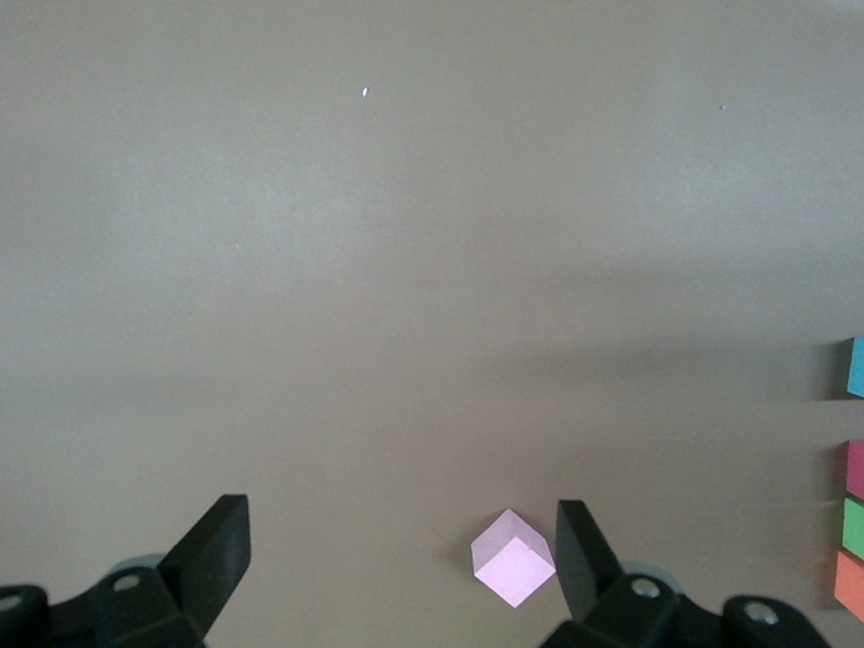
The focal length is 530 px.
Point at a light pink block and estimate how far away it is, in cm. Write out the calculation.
Position in the image: (515, 563)
Endpoints: (484, 530), (537, 586)
Span in the image = √((537 − 484)² + (586 − 530)²) = 77 px
Physical span ≈ 8.0 cm
Depth = focal length × physical span ÷ span in the image = 530 × 8.0 ÷ 77 = 55.1 cm
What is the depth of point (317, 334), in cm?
56.9
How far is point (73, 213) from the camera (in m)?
0.551
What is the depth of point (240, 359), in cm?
57.5
